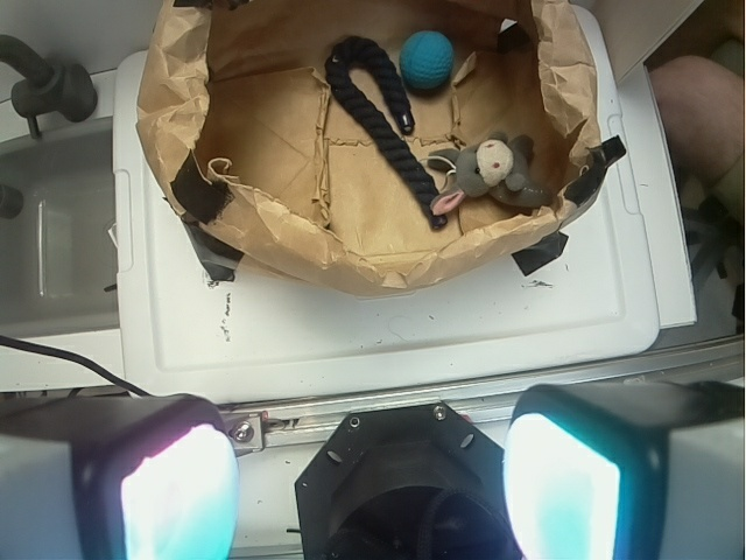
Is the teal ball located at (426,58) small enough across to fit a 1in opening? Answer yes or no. No
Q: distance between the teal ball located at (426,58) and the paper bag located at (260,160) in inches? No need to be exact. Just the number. 6
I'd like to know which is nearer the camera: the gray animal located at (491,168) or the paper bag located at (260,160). gray animal
